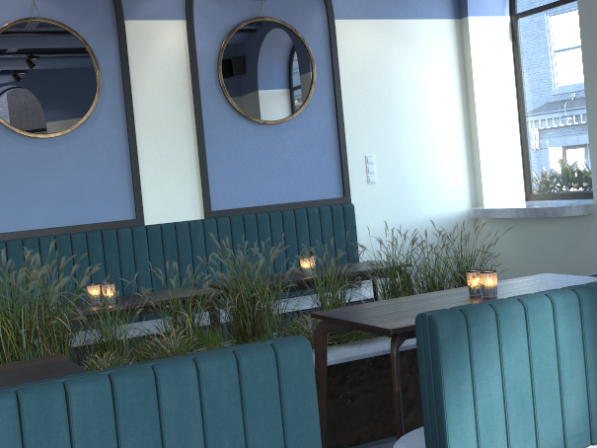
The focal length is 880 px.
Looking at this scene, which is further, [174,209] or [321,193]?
[321,193]

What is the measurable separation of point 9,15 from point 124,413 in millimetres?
4683

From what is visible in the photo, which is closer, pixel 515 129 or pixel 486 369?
pixel 486 369

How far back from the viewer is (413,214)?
7594 millimetres

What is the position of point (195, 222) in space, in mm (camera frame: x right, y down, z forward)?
(-779, -12, 6626)

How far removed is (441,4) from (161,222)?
10.5 ft

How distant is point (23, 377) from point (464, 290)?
7.19ft

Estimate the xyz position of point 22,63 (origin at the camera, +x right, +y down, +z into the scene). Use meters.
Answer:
(-1.94, -1.13, 6.11)

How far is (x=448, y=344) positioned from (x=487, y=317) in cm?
16

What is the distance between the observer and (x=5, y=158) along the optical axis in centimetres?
607

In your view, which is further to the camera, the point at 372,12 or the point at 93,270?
the point at 372,12

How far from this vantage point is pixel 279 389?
232 centimetres

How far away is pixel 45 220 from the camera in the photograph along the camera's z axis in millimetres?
6198

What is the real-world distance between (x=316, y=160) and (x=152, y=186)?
141cm

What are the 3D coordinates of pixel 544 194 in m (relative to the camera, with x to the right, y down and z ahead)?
(2.18, -0.26, 7.79)

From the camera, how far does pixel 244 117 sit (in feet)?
22.6

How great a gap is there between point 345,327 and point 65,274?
2845 millimetres

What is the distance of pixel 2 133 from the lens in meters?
6.06

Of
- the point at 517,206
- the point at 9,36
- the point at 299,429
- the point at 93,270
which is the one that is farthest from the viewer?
the point at 517,206

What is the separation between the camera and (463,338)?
2571 mm

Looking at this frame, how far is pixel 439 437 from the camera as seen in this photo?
2.58 m

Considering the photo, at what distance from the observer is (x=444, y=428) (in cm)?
255

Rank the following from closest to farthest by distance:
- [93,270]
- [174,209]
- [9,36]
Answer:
[93,270] → [9,36] → [174,209]
